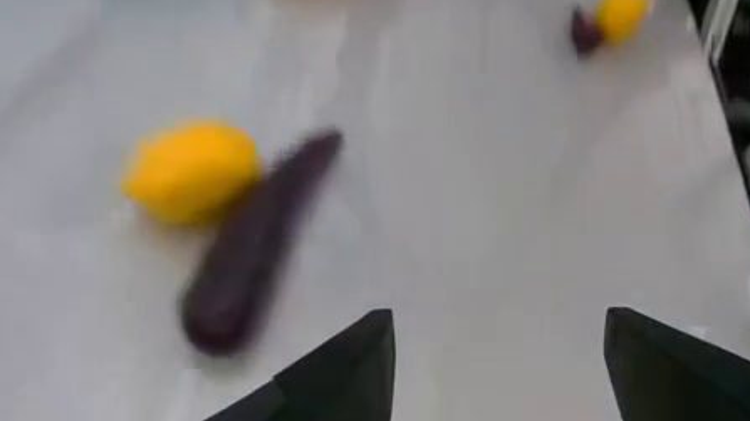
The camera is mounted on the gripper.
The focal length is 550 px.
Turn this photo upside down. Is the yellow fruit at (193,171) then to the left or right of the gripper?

Right.

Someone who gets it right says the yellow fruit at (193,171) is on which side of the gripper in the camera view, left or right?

Left.

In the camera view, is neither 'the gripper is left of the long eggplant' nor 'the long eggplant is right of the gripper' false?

No.

